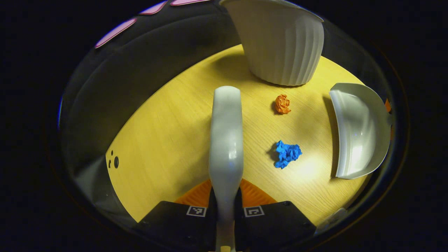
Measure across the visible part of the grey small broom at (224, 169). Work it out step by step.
Physical span ≈ 3.2 cm
Opposite edges: (208, 169), (243, 169)
Apparent span = 243 - 208 = 35 px
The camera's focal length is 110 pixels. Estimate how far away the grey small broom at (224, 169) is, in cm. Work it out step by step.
Depth = focal length * physical span / apparent span = 110 * 3.2 / 35 = 10.1 cm
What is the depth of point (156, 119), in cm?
23.9
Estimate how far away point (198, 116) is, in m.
0.221
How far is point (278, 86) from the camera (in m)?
0.220
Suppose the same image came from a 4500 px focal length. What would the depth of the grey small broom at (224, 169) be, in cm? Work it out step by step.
Depth = focal length * physical span / apparent span = 4500 * 3.2 / 35 = 411.4 cm
